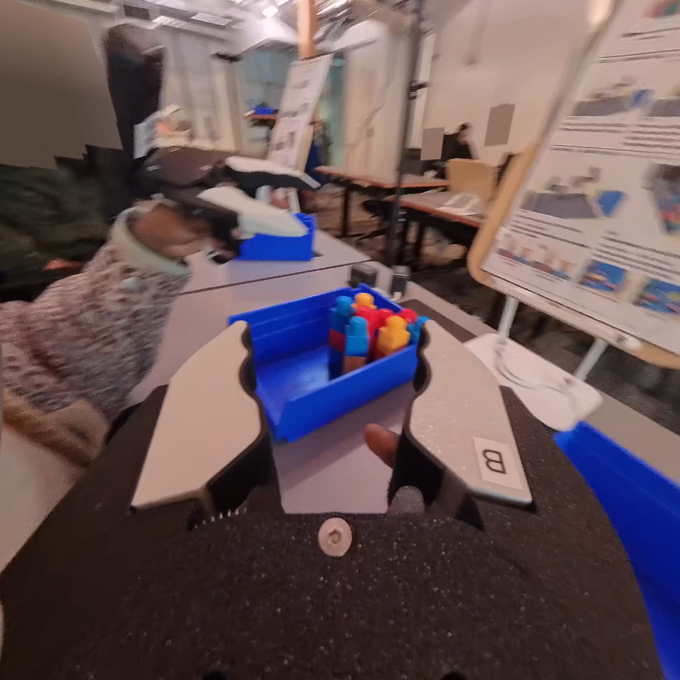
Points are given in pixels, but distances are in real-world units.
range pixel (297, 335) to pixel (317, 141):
188.8 in
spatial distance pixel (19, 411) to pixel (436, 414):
14.3 in
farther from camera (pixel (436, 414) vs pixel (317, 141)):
pixel (317, 141)
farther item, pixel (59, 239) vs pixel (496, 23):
pixel (496, 23)
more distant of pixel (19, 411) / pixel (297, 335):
pixel (297, 335)
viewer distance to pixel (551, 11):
133.5 in
